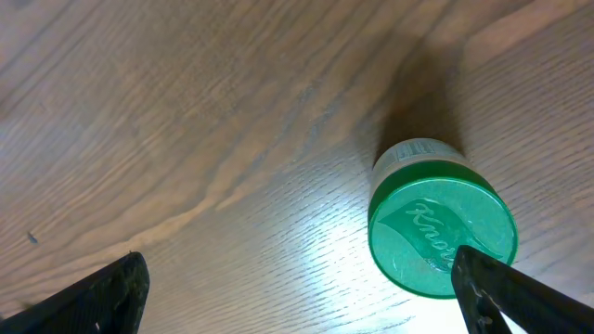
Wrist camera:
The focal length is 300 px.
Question: whats the distance gripper tips -> the jar @ (441,227)
Answer in a sentence.
Answer: The straight-line distance between the gripper tips and the jar @ (441,227) is 0.082 metres.

